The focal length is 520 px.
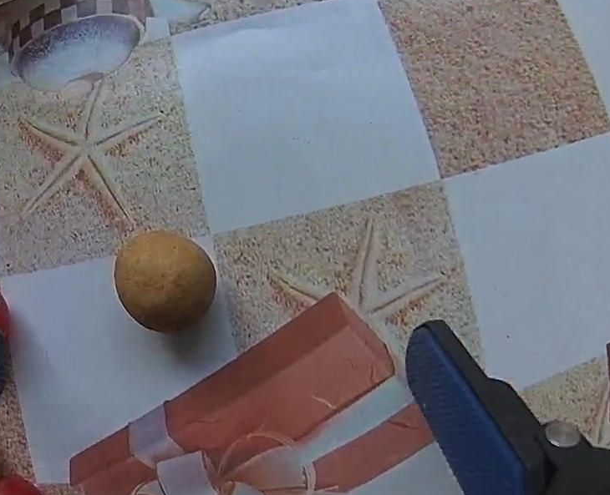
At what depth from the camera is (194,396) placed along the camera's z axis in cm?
13.2

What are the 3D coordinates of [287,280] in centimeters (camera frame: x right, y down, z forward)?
(-0.5, 0.9, 13.7)

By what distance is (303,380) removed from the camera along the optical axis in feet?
0.439

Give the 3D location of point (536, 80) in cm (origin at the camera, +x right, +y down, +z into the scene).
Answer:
(7.6, -5.0, 14.6)

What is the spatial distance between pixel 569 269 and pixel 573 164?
32 millimetres

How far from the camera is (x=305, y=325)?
0.136 m

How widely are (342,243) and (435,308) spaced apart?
0.032 m

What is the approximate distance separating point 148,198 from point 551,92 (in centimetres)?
12.9

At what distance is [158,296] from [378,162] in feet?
0.229

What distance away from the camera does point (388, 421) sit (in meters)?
0.133

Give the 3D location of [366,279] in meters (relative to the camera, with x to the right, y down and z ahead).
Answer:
(0.017, 0.009, 0.138)

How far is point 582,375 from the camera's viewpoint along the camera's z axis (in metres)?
0.136

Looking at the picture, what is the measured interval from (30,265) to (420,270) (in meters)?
0.111

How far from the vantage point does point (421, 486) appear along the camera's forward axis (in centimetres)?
13.1

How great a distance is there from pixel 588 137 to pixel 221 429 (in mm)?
140

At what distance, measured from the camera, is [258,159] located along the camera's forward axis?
140mm

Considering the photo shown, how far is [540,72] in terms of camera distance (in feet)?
0.480

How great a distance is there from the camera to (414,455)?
0.132m
